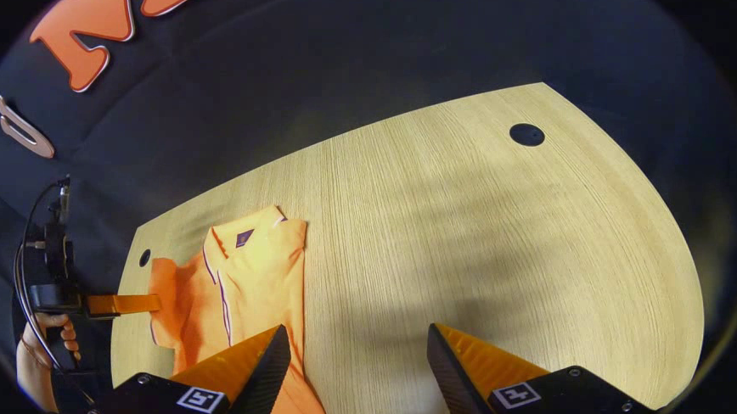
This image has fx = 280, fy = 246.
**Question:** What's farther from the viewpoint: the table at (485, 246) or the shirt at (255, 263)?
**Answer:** The shirt

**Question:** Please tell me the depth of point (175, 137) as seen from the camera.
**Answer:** ~38.0 cm

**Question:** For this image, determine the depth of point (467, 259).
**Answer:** ~25.7 cm

